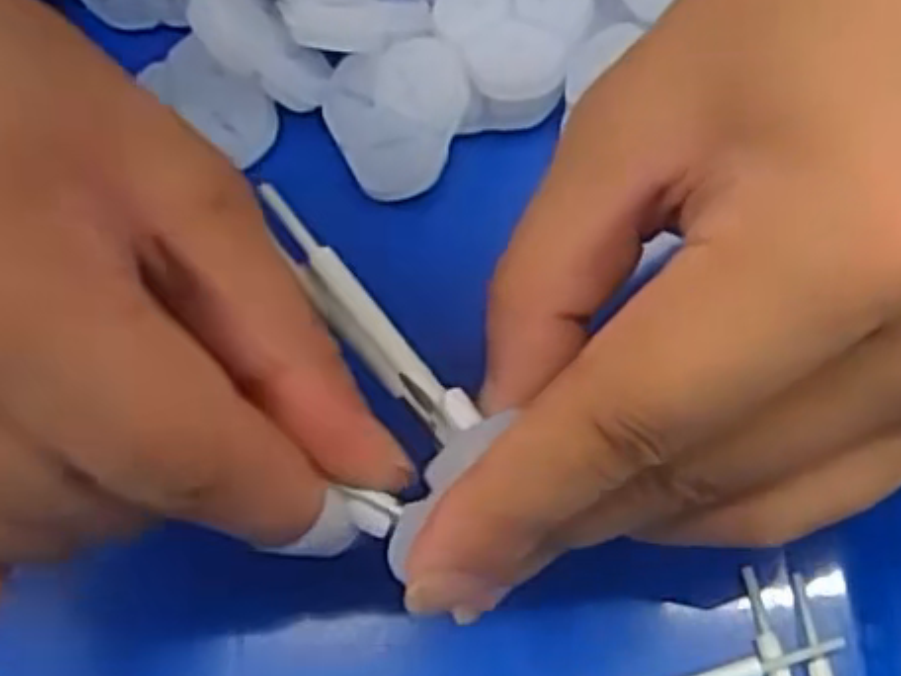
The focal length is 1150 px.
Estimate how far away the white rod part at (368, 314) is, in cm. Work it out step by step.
Edges: (258, 190), (474, 424)
True span ≈ 5.9 cm
Apparent span = √((474 − 258)² + (424 − 190)²) = 318 px
Distance = focal length × true span ÷ apparent span = 1150 × 5.9 ÷ 318 = 21.3 cm
